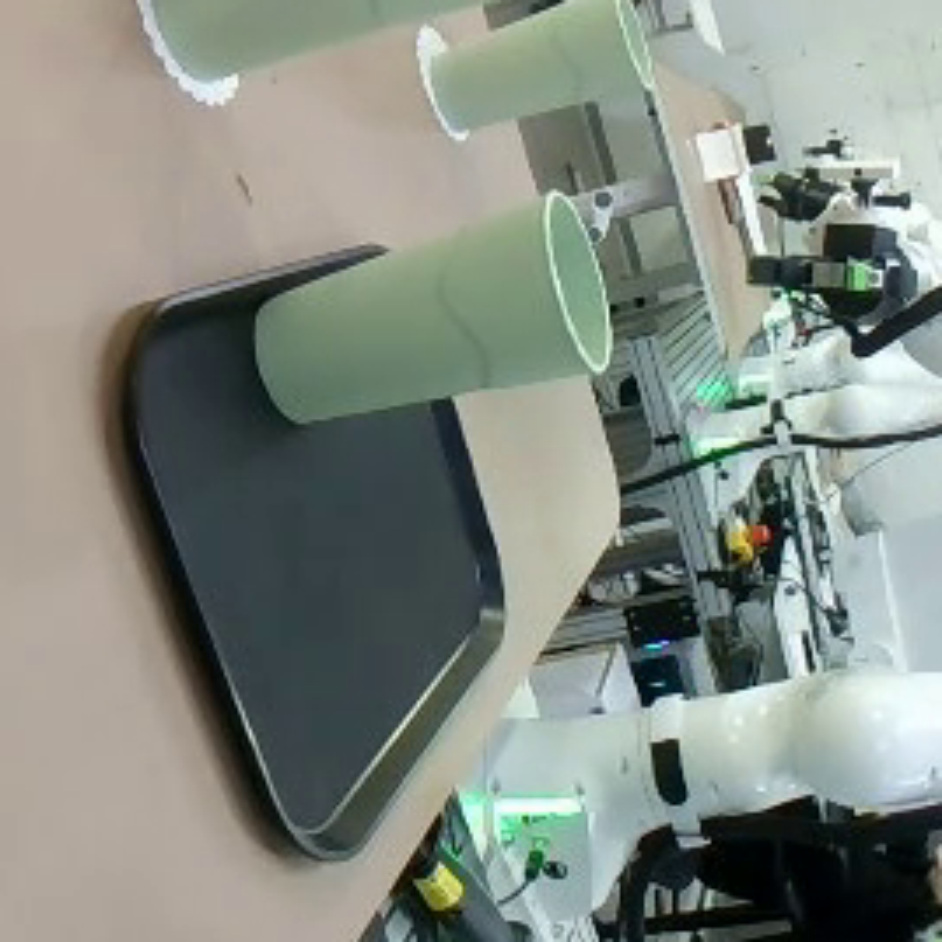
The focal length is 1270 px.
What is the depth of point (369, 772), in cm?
62.7
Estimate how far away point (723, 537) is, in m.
2.575
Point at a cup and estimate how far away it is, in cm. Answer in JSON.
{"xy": [481, 306], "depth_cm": 55.3}
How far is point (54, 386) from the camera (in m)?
0.450
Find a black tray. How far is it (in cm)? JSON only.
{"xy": [330, 558], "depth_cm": 63.3}
